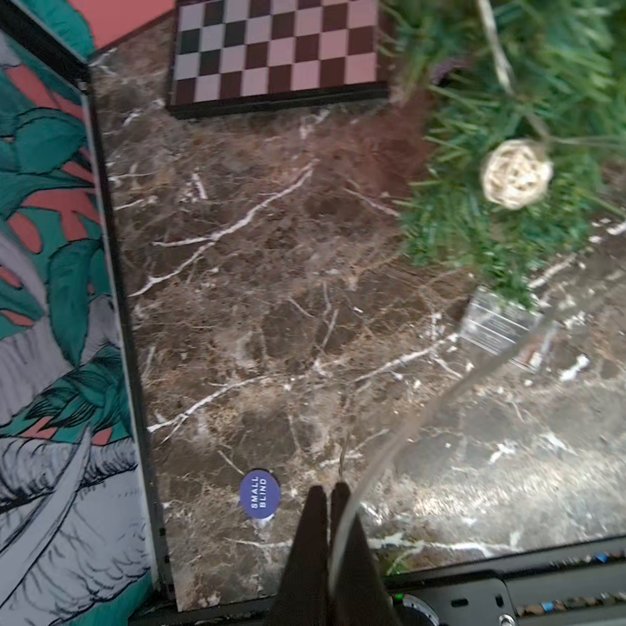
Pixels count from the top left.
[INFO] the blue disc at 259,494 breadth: 48mm.
